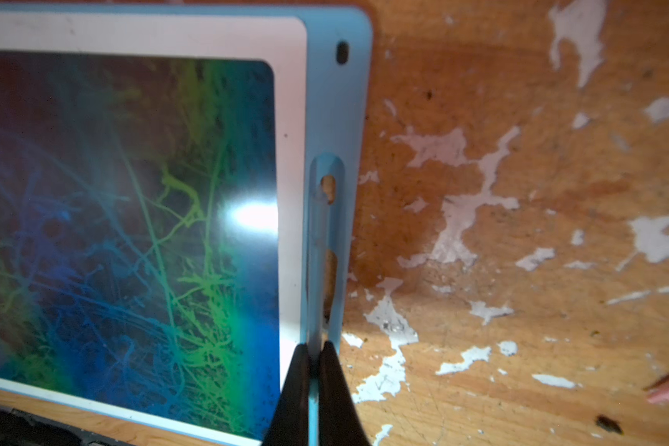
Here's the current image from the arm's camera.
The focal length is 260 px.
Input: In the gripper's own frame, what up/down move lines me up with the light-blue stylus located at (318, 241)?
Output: 1.6 inches up
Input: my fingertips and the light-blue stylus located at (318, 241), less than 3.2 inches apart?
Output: yes
